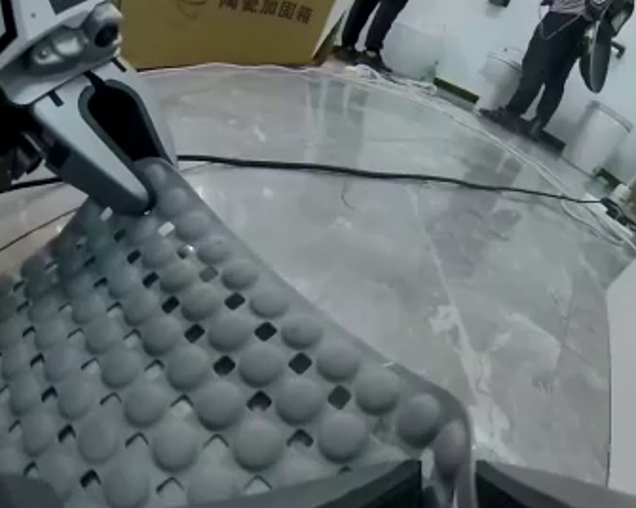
<question>Distance of the spot at (x=278, y=241) from the lens?
(A) 6.1 centimeters
(B) 3.1 centimeters
(C) 12.3 centimeters
(D) 24.6 centimeters</question>
<answer>D</answer>
<question>For this photo, is the spot at (x=369, y=247) or the spot at (x=300, y=124) closer to the camera?
(A) the spot at (x=300, y=124)
(B) the spot at (x=369, y=247)</question>
<answer>B</answer>
<question>Estimate the camera's range to the spot at (x=614, y=256).
(A) 37.7 centimeters
(B) 54.3 centimeters</question>
<answer>A</answer>
<question>Could you estimate how far the spot at (x=553, y=290) is from the camera?
(A) 111.9 centimeters
(B) 24.6 centimeters
(C) 52.4 centimeters
(D) 238.9 centimeters</question>
<answer>B</answer>
<question>From the camera, how far is the spot at (x=441, y=76)?
(A) 128.2 centimeters
(B) 66.4 centimeters
(C) 247.5 centimeters
(D) 34.4 centimeters</question>
<answer>C</answer>
<question>What's the range from the camera to the spot at (x=319, y=95)?
(A) 74.4 centimeters
(B) 161.7 centimeters</question>
<answer>A</answer>
